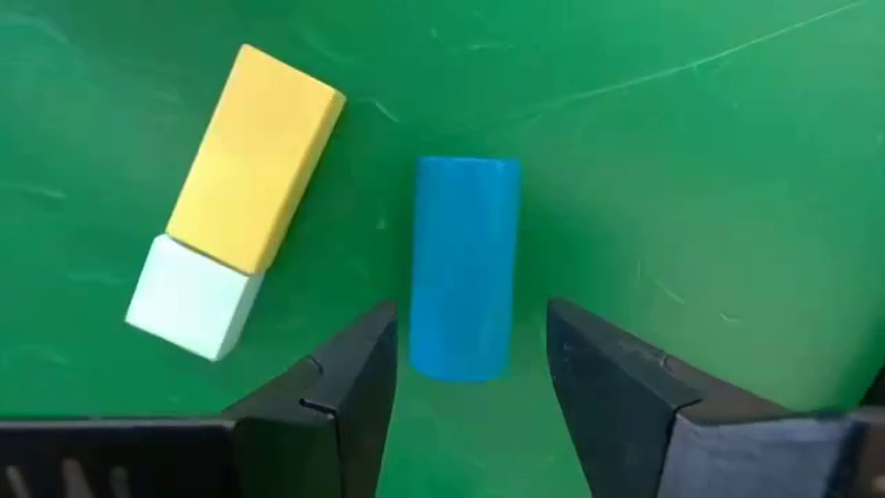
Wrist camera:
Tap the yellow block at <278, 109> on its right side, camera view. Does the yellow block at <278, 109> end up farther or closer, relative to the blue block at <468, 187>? farther
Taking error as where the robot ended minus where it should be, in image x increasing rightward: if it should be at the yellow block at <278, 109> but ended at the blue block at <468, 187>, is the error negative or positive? positive
